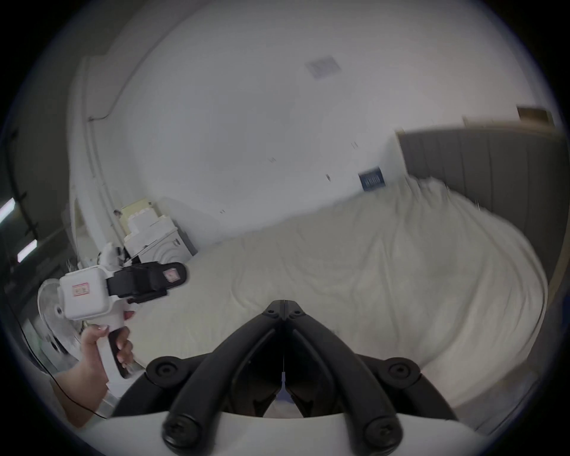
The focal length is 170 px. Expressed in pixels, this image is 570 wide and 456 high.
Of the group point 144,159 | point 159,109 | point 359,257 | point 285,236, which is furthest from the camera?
point 144,159

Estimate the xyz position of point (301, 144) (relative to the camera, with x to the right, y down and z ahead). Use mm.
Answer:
(116, -607, 1125)

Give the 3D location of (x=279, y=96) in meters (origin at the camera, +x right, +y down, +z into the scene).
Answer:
(-0.040, -0.970, 0.990)

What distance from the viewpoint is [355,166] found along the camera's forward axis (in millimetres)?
1108

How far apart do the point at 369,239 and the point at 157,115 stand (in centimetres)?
215.6

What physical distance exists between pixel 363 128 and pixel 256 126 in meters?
0.79

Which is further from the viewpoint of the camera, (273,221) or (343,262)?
(273,221)

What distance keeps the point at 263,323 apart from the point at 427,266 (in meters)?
0.48

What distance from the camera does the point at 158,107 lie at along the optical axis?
1133 mm

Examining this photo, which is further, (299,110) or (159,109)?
(159,109)

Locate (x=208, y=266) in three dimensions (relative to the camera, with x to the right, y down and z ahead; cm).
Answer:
(-52.5, 26.2, 105.6)

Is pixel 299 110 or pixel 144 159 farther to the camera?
pixel 144 159

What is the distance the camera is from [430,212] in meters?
0.48

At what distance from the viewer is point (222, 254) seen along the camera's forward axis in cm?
117.1

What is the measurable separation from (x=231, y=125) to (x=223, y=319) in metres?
1.32

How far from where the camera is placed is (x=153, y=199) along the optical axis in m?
1.64

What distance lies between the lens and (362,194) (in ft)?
3.46

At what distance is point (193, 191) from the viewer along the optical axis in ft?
4.82

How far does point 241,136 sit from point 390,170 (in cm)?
117.7

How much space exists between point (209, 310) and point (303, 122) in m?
1.27

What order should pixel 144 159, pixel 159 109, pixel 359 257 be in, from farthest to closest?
pixel 144 159 → pixel 159 109 → pixel 359 257

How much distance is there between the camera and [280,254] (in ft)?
2.64

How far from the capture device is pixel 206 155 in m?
1.29
